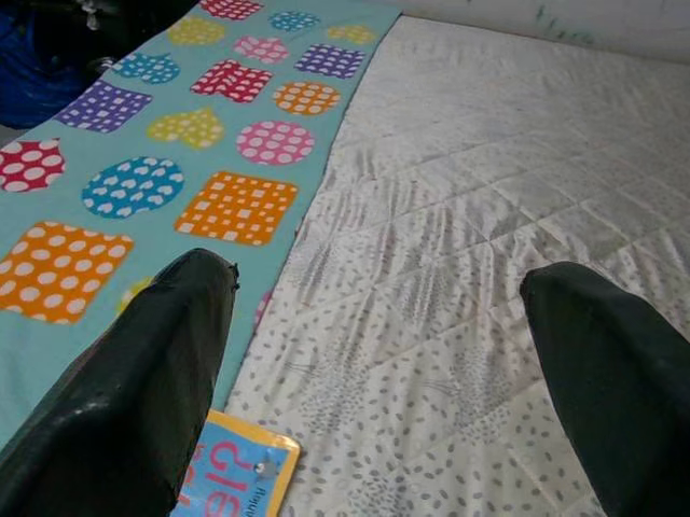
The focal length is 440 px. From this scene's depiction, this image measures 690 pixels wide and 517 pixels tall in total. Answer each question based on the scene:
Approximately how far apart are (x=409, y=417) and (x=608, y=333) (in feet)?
1.26

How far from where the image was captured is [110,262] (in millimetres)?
533

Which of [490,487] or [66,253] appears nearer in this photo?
[490,487]

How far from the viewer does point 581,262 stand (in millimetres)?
593

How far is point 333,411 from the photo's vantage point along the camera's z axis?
1.391 ft

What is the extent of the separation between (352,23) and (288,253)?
0.80 m

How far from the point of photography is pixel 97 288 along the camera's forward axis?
19.84 inches

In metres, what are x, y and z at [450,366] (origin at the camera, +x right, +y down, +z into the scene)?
(0.114, 0.120, 0.467)

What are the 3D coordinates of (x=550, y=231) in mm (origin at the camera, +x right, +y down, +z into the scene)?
(298, -32, 632)

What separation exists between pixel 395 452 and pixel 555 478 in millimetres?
145

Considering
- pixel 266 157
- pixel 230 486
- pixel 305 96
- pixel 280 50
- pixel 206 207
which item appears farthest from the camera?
pixel 280 50

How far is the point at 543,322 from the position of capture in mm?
94

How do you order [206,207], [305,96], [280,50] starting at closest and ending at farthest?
[206,207] < [305,96] < [280,50]

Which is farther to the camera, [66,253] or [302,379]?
[66,253]

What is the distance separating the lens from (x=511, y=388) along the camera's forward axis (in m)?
0.45

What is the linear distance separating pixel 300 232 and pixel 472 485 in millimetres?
355

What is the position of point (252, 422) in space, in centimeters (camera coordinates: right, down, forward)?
(-8.4, 15.8, 41.2)

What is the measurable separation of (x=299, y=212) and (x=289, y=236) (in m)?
0.05

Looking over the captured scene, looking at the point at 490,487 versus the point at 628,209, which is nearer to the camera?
the point at 490,487

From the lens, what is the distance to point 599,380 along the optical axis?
0.07 m

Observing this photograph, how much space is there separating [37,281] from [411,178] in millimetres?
517

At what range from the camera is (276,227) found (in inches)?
23.39

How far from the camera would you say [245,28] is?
1.02 metres
